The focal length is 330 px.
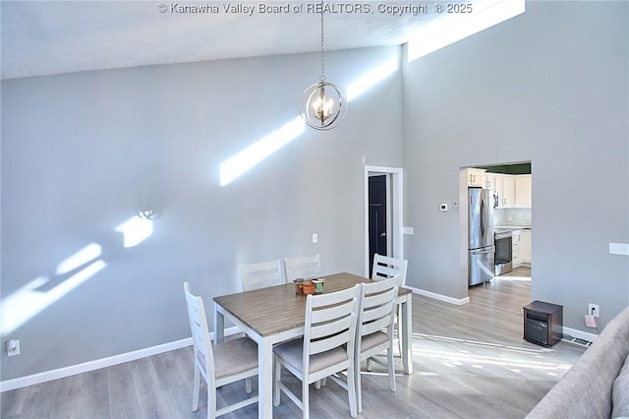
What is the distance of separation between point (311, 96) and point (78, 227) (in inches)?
95.3

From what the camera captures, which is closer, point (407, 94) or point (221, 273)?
point (221, 273)

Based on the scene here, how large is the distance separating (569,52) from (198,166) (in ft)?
14.1

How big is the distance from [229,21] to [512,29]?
3505mm

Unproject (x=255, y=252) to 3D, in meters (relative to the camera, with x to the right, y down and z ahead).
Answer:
(-0.72, 0.52, 3.96)

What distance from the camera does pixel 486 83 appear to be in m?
4.38

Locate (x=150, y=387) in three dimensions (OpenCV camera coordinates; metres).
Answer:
(-1.38, 1.49, 2.75)

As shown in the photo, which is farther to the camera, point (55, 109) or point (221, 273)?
point (221, 273)

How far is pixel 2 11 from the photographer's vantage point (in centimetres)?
174

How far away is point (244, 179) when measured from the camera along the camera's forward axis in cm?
386

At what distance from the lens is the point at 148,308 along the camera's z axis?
10.9 ft

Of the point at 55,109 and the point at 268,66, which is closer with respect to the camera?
the point at 55,109

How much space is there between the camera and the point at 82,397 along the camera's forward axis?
262 centimetres

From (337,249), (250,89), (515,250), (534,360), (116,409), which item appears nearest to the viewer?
(116,409)

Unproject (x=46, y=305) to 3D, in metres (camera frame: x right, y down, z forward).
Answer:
(-2.36, 0.84, 2.87)

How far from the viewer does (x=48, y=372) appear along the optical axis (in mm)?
2879

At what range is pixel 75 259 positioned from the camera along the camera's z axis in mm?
2977

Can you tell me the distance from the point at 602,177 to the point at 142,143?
15.6ft

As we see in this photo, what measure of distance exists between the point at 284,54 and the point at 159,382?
382 cm

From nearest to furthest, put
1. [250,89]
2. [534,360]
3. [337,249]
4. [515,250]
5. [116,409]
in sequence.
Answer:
[116,409]
[534,360]
[250,89]
[337,249]
[515,250]

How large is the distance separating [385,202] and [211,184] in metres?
3.09

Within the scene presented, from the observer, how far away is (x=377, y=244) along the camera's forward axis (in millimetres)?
5840

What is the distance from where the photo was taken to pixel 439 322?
4121 millimetres
